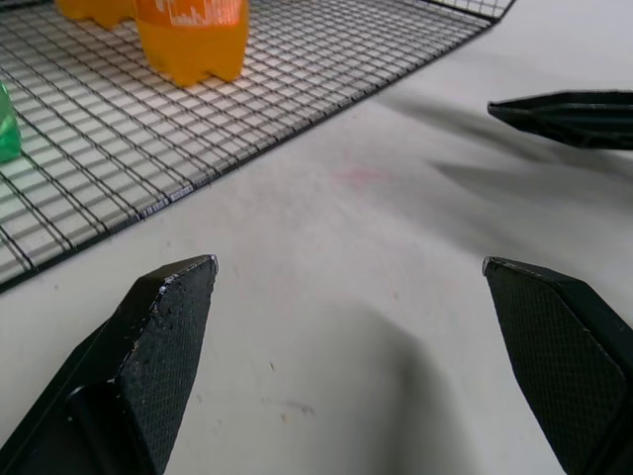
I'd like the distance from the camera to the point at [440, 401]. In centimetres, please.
10.7
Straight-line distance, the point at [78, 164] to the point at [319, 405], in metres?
0.145
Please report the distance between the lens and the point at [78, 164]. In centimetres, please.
16.9
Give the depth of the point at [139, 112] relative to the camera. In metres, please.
0.201
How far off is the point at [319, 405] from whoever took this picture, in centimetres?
10.4
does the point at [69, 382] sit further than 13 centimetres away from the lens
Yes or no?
No.
